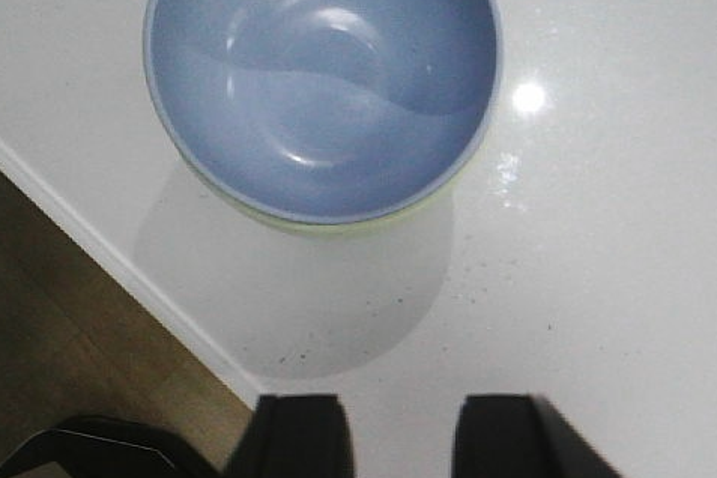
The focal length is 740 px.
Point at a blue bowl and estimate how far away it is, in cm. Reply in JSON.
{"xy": [322, 39], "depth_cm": 33.8}
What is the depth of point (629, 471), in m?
0.302
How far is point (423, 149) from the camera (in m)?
0.314
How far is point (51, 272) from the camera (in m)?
1.048
